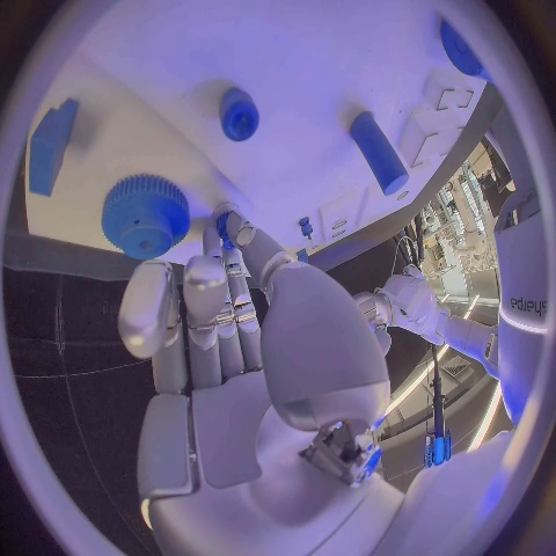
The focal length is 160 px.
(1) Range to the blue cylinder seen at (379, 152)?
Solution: Depth: 6.1 cm.
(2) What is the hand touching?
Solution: Its thumb and a finger appear to be pinching a small blue part by the white panel.
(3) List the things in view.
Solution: Robot hand, white panel, blue gear, blue cylinders, blue block, another robot arm
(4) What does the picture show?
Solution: A grey robotic hand reaches toward a white panel with several blue parts on it, including a gear and cylinders.
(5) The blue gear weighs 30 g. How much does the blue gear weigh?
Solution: 30 g
